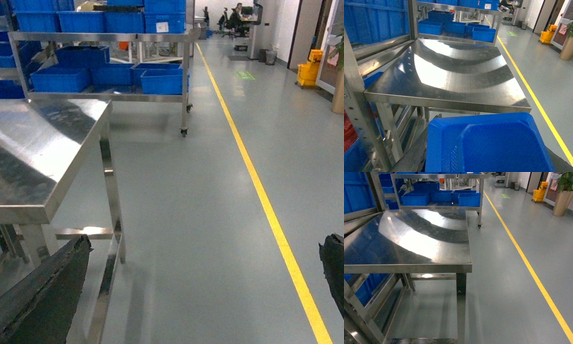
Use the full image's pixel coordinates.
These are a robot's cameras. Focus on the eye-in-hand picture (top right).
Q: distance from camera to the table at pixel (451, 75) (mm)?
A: The scene depth at the table at pixel (451, 75) is 603 mm.
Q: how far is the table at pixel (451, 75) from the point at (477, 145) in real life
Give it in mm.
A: A straight line from the point at (477, 145) to the table at pixel (451, 75) would be 551 mm long.
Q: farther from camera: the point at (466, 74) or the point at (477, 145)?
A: Between the point at (466, 74) and the point at (477, 145), the one lying at greater depth is the point at (466, 74).
